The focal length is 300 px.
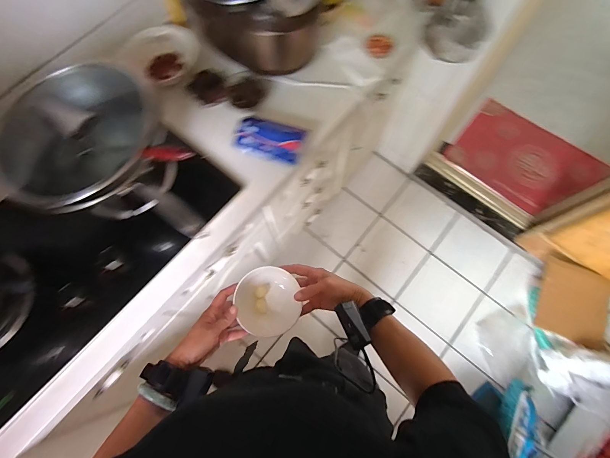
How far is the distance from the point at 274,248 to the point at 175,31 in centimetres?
77.4

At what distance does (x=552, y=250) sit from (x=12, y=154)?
5.936ft

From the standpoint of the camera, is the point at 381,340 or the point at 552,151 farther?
the point at 552,151

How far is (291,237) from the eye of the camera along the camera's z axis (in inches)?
52.50

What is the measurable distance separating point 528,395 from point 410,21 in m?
1.36

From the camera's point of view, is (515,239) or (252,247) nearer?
(252,247)

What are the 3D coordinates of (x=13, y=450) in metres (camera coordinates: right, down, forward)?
(-0.566, 0.430, 0.589)

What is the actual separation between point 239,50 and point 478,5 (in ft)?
1.97

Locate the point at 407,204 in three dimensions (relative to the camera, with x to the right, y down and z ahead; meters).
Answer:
(0.530, -0.125, 1.570)

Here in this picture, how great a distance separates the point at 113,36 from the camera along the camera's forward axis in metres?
0.81

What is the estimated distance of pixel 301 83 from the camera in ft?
2.86

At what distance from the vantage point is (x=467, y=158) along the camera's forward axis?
164.1 cm

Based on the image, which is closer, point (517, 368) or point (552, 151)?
point (517, 368)

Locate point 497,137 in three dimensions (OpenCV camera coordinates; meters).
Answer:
(0.981, -0.465, 1.550)

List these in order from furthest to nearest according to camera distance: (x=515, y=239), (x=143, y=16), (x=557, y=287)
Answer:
(x=515, y=239) → (x=557, y=287) → (x=143, y=16)

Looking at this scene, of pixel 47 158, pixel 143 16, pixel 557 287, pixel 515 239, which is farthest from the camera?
pixel 515 239

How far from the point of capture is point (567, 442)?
3.570 feet

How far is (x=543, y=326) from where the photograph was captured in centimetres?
125.4

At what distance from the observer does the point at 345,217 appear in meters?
1.53

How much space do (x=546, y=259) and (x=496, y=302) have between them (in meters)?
0.28

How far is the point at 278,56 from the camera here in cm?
79.9

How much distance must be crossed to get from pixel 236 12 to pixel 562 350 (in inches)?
62.13

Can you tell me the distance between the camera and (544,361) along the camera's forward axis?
1.18 m
